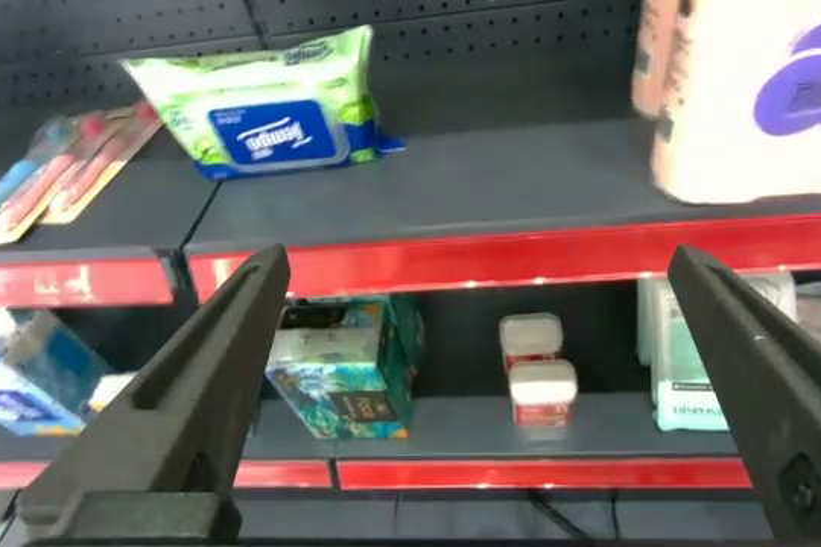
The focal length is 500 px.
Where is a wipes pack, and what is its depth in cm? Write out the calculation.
Position in the image: (263, 99)
Endpoints: (253, 52), (270, 172)
Size in pixels = √((270 - 253)² + (172 - 52)²) = 121 px
Physical size ≈ 9.7 cm
Depth = focal length × physical size / size in pixels = 500 × 9.7 / 121 = 40.1 cm
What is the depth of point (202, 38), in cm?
56.5
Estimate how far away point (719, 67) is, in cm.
27.2
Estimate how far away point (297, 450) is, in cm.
69.5
